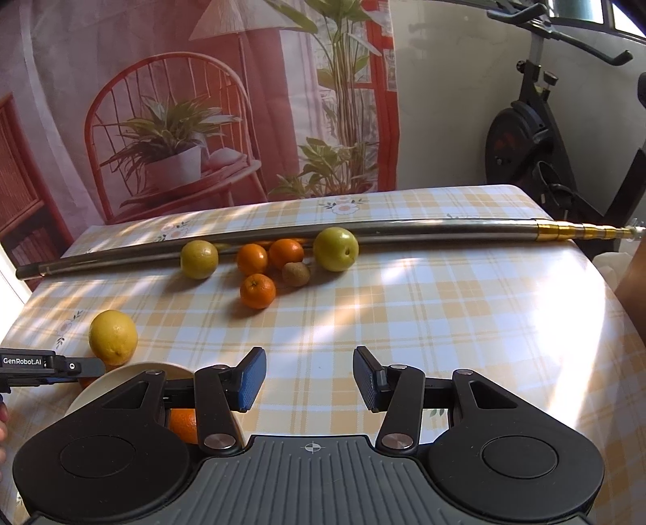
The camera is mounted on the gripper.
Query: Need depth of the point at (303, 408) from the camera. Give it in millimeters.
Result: The depth is 221 mm.
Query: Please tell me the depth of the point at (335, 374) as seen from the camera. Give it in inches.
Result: About 9.5 in from the camera.
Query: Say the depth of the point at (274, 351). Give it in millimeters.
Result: 266 mm.
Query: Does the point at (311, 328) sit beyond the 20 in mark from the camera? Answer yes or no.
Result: No.
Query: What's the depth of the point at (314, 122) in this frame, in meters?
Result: About 0.764 m from the camera.
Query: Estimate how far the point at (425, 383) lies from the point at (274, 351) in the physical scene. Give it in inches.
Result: That's roughly 7.6 in.
